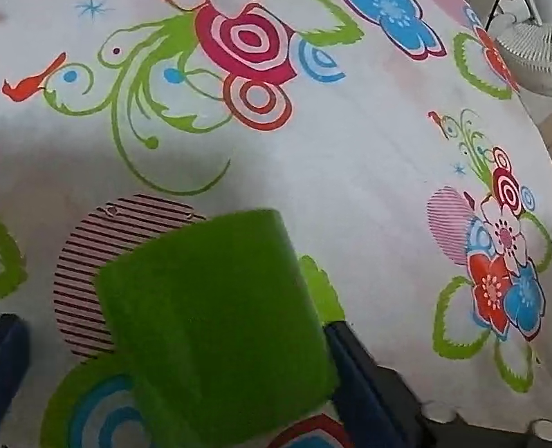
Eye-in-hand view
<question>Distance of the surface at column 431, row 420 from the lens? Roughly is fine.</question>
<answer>It's roughly 3 in from the lens.</answer>
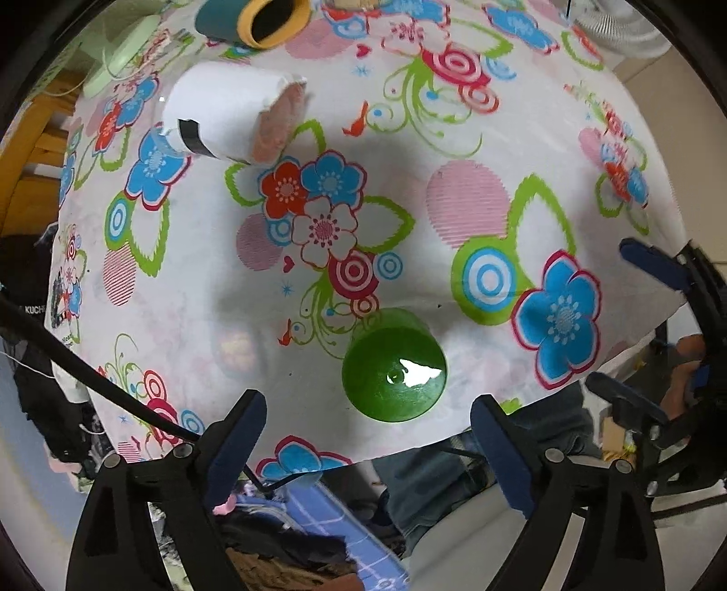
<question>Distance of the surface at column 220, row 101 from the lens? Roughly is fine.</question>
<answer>It's roughly 4 in from the lens.</answer>
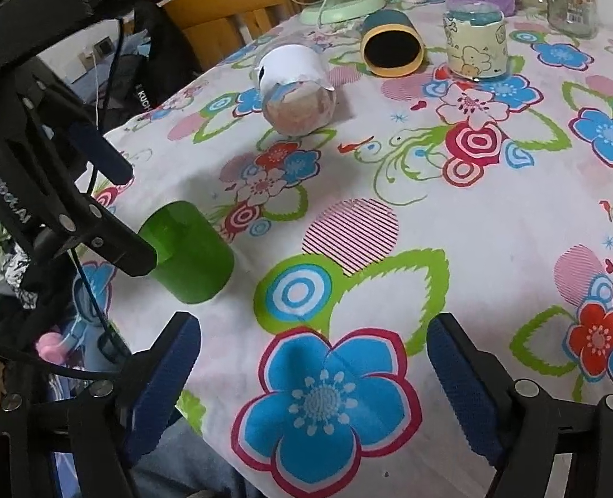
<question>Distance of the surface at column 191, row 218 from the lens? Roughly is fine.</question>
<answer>It's roughly 8 in from the lens.</answer>
